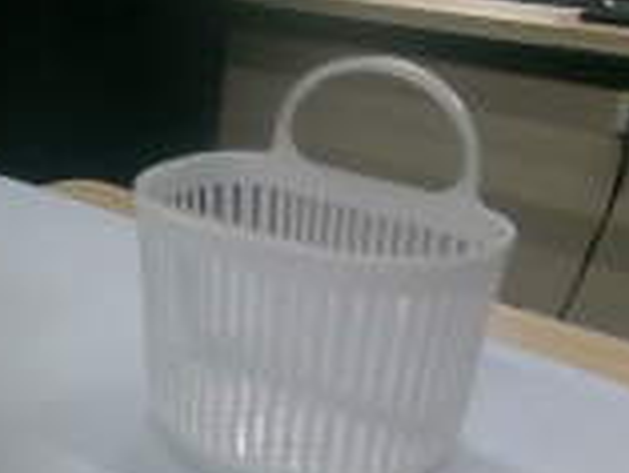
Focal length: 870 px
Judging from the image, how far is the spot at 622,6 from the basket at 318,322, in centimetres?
~160.8 centimetres.
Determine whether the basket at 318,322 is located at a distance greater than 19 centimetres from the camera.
Yes.
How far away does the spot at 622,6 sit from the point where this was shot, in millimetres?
~1702 millimetres.
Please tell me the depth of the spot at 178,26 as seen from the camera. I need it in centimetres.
~151.2 centimetres.
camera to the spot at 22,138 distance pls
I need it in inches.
~64.9 inches.
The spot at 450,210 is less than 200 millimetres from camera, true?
No.
